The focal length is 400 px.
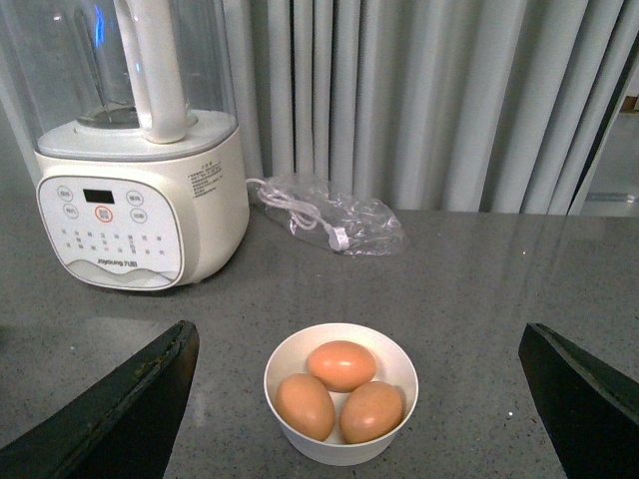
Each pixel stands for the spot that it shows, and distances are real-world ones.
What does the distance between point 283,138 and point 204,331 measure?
13.34 inches

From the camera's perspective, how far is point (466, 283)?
0.495m

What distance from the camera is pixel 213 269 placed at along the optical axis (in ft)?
1.539

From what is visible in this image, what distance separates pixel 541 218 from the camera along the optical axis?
654 millimetres

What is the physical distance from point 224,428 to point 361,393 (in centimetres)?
11.8

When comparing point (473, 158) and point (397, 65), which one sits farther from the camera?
point (473, 158)

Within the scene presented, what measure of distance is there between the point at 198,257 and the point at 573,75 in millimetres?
563

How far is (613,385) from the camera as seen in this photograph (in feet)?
0.246

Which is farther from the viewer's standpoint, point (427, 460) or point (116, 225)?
point (116, 225)

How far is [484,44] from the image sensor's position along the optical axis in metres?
0.553

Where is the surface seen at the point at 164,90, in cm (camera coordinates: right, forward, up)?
(-14.3, 36.2, 14.2)

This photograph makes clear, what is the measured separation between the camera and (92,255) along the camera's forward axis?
42.4 cm

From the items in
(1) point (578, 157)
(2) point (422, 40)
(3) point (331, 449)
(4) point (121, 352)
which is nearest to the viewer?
(3) point (331, 449)

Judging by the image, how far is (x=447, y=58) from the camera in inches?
22.27

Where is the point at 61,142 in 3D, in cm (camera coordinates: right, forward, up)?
(-26.2, 39.8, 10.4)

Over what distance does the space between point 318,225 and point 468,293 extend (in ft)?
0.764

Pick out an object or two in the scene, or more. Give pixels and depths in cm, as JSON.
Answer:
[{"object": "white bowl", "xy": [340, 450], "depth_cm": 26.5}]

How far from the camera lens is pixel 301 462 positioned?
0.974ft
